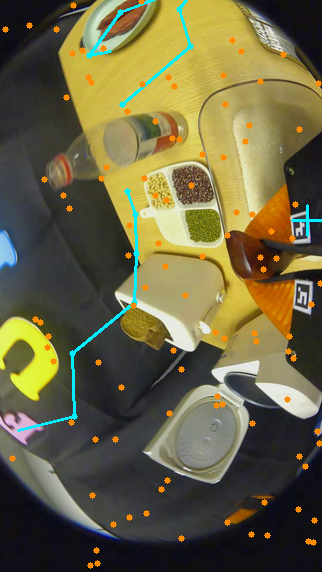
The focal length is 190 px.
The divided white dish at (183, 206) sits 30.9 cm from the camera.
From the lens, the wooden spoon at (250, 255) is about 9.0 cm away.
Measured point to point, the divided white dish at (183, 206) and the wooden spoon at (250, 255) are 25.0 cm apart.
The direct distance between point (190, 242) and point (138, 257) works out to 26.7 cm.
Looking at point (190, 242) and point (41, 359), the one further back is point (41, 359).
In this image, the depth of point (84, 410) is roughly 61.1 cm.
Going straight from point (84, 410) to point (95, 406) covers 6.0 cm.
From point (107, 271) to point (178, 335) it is 36.4 cm.
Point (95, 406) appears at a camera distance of 63.9 cm.
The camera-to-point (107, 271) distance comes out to 57.4 cm.
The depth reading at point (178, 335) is 31.7 cm.
